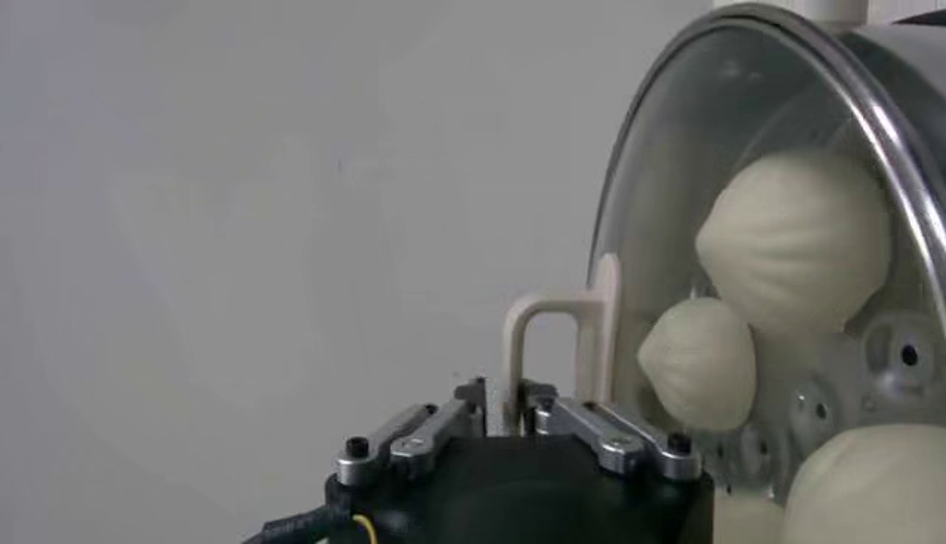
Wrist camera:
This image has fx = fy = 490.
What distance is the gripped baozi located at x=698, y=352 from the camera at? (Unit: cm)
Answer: 25.7
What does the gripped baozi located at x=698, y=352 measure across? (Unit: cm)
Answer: 6.0
